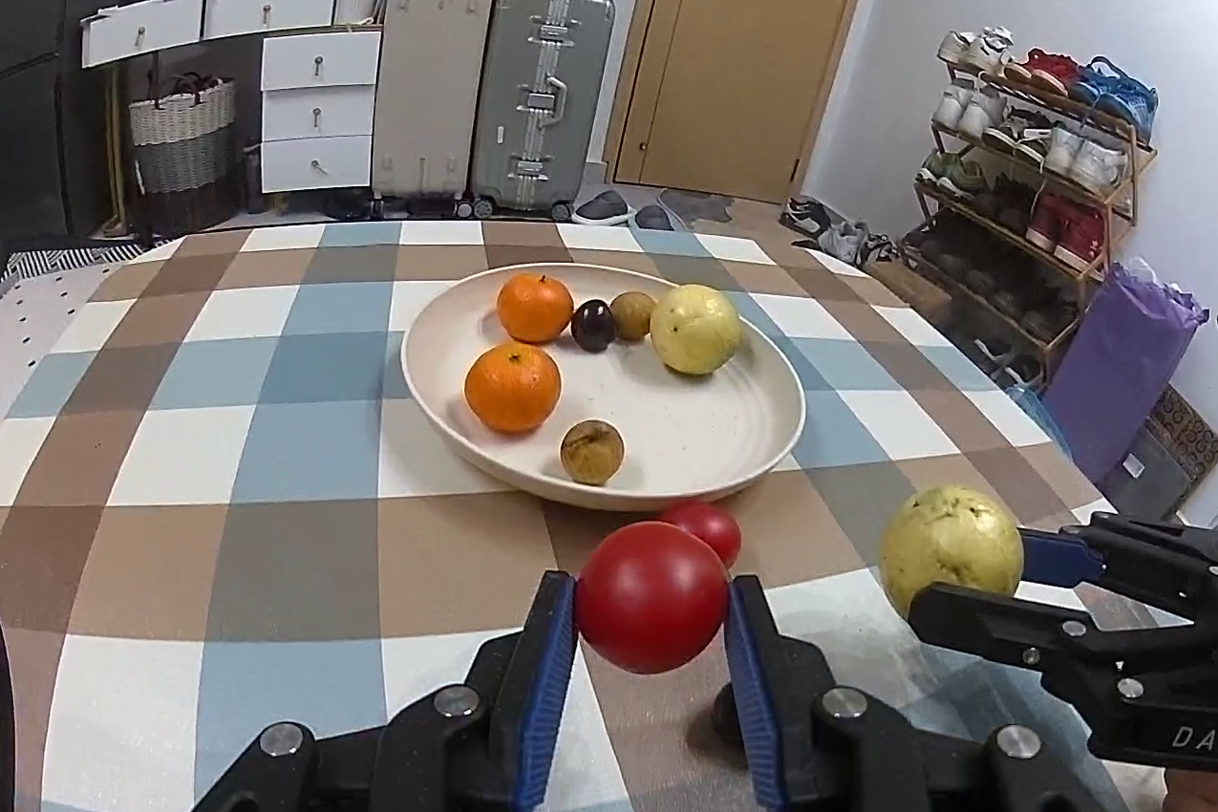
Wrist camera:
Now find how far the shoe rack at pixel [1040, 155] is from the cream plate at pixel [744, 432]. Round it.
1.82 m.

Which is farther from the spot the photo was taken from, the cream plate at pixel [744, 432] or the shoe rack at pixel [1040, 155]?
The shoe rack.

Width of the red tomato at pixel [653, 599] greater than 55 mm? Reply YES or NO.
NO.

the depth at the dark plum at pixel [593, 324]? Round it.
0.38 m.

